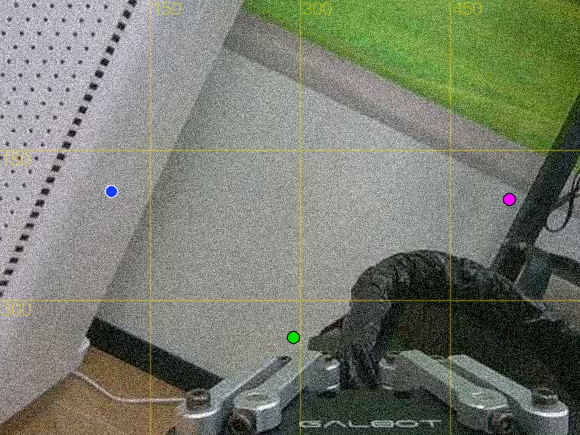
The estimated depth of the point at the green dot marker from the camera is one thousand eighty-six millimetres.
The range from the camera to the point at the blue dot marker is six hundred seventy-two millimetres.
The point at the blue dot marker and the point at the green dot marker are five hundred fifty-four millimetres apart.
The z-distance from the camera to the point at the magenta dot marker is one thousand thirty-eight millimetres.
